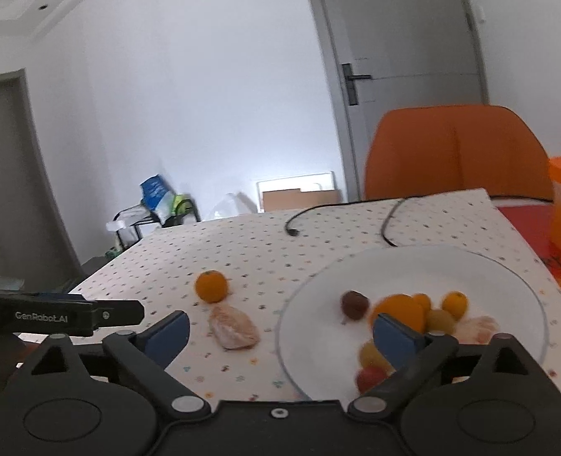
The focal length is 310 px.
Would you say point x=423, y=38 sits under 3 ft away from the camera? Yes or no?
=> no
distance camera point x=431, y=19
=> 4.1 ft
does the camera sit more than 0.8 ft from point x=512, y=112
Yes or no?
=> yes
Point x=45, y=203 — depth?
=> 7.1 ft
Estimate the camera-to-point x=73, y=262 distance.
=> 7.9 ft
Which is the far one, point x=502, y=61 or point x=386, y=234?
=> point x=502, y=61
